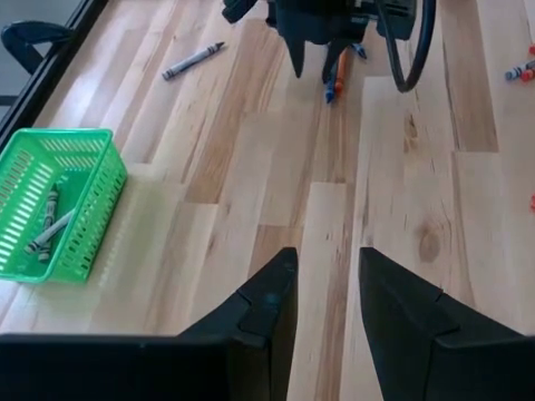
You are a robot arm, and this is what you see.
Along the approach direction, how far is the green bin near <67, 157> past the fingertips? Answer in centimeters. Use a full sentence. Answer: In the gripper's forward direction, the gap from the tips to the green bin near <67, 157> measures 28.4 cm.
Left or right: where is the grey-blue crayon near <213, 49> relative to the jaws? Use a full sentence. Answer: To bring the tool in line with the grey-blue crayon near <213, 49>, nudge it left.
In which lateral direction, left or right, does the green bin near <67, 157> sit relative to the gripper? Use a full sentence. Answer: Relative to the gripper, the green bin near <67, 157> is on the left.
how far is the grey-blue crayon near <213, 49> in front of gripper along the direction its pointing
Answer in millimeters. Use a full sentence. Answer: The approach-axis offset between the TCP and the grey-blue crayon near <213, 49> is 407 mm.
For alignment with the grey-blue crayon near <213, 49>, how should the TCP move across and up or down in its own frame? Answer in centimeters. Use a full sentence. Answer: It's 12.2 cm to the left and 8.4 cm up in the gripper's frame.
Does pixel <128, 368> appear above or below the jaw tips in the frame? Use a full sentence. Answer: Pixel <128, 368> appears below the jaw tips in the frame.
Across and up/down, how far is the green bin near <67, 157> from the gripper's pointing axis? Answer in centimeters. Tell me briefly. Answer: Move 26.2 cm to the left and 3.0 cm down.
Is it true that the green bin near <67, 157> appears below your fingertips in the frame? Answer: No.
